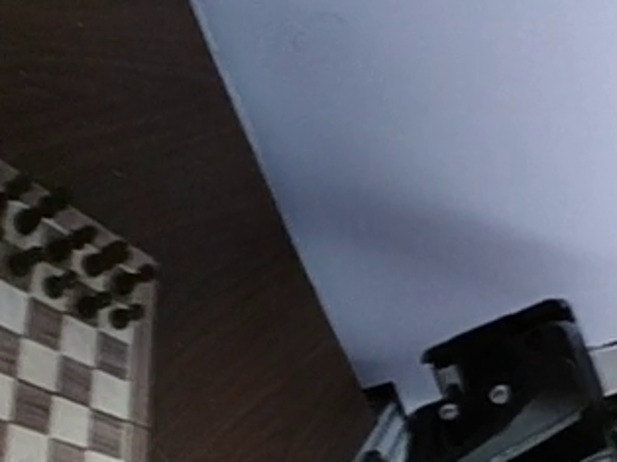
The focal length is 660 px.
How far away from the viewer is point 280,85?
32.73 inches

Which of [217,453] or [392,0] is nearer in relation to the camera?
[217,453]

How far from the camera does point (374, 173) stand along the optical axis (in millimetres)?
810

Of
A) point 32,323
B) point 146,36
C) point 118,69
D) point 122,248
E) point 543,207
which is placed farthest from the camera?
point 543,207

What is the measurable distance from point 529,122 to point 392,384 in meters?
0.390

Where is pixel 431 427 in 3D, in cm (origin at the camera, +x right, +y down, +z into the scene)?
(4.2, 6.9, 22.2)

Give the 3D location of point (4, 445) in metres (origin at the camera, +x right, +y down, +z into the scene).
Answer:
(-0.184, 0.124, 0.355)

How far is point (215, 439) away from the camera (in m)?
0.552

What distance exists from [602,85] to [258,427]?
521 millimetres

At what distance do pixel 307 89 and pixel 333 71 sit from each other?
1.59 inches

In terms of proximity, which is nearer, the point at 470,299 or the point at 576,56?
the point at 576,56

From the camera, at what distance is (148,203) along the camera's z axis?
0.594m

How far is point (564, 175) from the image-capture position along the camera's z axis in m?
0.722

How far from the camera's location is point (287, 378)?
2.246 feet

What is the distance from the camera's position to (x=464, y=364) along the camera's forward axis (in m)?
0.252

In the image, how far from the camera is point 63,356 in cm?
42.1

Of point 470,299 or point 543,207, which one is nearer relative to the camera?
point 543,207

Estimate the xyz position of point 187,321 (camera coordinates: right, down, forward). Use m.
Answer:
(-0.109, 0.079, 0.582)

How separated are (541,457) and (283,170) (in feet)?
2.254

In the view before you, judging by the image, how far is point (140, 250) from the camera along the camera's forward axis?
52.7 cm

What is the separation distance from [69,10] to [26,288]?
0.297 metres

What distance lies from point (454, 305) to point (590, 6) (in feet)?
1.305

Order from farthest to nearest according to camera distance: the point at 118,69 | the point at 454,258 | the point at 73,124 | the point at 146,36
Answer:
the point at 454,258, the point at 146,36, the point at 118,69, the point at 73,124
